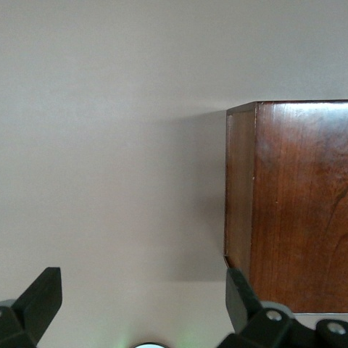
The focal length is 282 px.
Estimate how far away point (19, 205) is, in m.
0.666
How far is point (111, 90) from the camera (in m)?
0.615
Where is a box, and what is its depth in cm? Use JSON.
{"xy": [319, 204], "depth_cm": 42.7}
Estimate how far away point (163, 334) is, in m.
0.714
